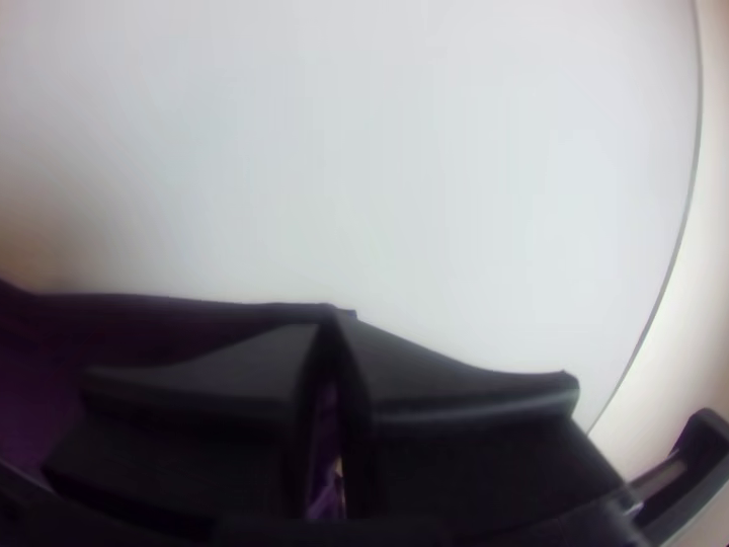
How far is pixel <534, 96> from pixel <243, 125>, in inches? 15.8
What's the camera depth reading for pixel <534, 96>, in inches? 16.1
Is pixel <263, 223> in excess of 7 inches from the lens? yes
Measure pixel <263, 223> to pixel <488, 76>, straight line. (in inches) 14.1
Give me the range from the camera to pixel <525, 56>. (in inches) 15.3
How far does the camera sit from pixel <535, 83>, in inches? 15.9
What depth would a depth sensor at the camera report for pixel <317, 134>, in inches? 15.4
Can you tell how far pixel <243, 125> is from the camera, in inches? 14.6
